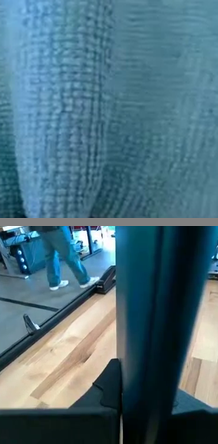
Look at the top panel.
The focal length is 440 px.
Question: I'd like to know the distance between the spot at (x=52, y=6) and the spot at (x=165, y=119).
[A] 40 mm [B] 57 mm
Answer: A

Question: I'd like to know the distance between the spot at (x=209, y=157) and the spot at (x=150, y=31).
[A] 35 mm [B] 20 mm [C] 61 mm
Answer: A

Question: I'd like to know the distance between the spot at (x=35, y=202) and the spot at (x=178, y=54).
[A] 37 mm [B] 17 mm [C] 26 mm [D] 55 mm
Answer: D

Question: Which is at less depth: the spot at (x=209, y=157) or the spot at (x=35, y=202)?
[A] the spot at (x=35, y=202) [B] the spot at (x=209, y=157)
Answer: A

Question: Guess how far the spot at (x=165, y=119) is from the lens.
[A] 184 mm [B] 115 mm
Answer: B

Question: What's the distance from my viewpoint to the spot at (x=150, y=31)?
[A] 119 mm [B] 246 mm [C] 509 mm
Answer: A

